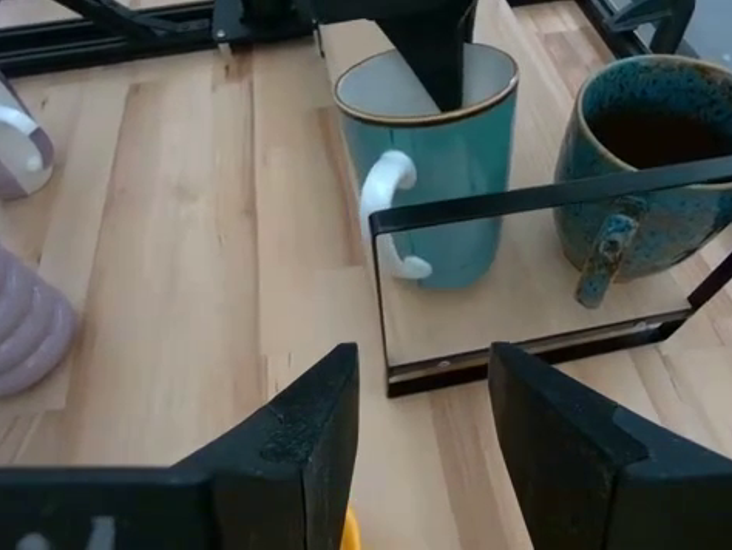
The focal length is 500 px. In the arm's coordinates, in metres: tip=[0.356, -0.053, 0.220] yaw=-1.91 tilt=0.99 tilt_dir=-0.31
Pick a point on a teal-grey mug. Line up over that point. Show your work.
Teal-grey mug: at (428, 155)
Going straight down, the gripper lands at: (422, 538)
Error right in the image ≈ 0.008 m
Error up in the image ≈ 0.132 m
Image right, in the arm's axes = (cos(yaw), sin(yaw)) = (cos(-1.91), sin(-1.91)) = (-0.333, -0.943)
Image up, in the arm's axes = (-sin(yaw), cos(yaw)) = (0.943, -0.333)
Move = error right × image right + error up × image up = 0.008 × (-0.333, -0.943) + 0.132 × (0.943, -0.333) = (0.122, -0.052) m
Target = tip + move = (0.356, -0.053) + (0.122, -0.052) = (0.478, -0.105) m
Distance to move = √(0.122² + (-0.052)²) = 0.133 m
Lined up to begin with (within 0.02 m)? 0.133 ≥ 0.02, so no
